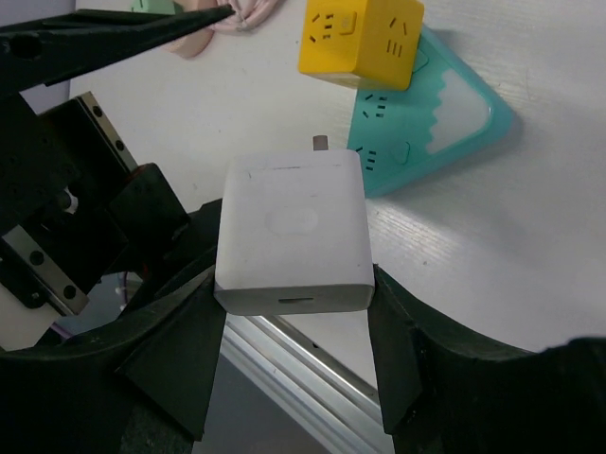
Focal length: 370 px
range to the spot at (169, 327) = 3.4 inches
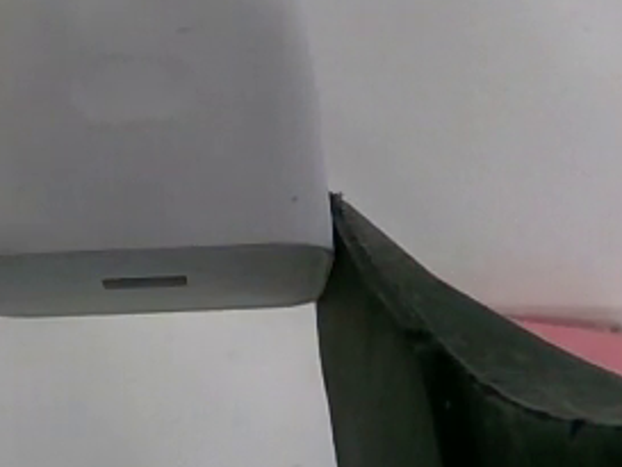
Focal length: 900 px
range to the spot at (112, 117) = 5.0 inches
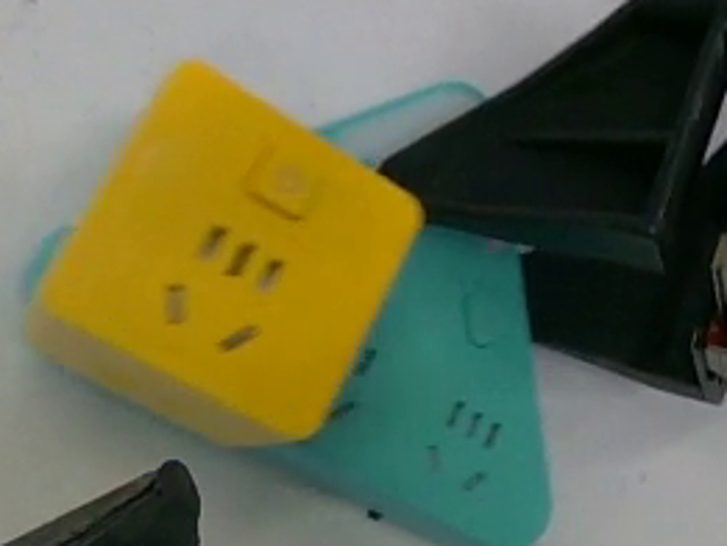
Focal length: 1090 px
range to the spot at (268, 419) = 8.6 inches
